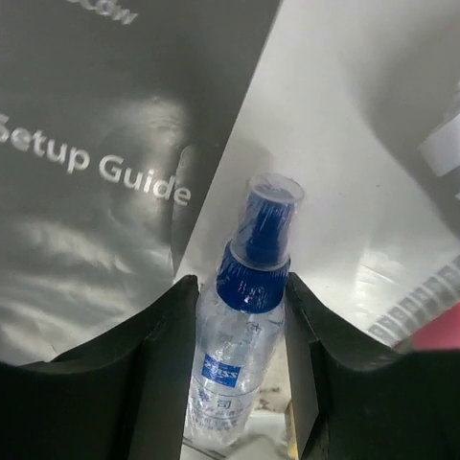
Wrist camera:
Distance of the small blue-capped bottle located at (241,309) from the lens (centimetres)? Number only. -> 12.3
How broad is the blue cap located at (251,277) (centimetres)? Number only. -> 1.7
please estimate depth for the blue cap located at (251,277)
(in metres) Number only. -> 0.117
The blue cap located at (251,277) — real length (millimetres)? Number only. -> 46
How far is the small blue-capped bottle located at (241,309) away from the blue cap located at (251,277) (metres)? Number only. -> 0.013
